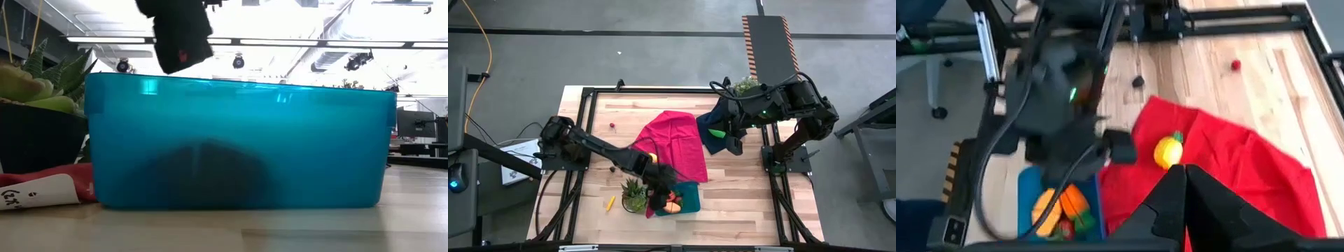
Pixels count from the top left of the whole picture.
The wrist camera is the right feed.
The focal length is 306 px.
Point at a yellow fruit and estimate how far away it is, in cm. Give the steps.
Position in the image: (1168, 150)
Edges: (1154, 150), (1182, 150)
Apparent size = 1182 − 1154 = 28 px
Real size ≈ 5.1 cm
Depth = focal length × real size ÷ apparent size = 306 × 5.1 ÷ 28 = 55.7 cm
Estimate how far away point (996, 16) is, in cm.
65.8
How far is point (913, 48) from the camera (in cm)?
71.0
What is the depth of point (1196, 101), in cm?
65.2
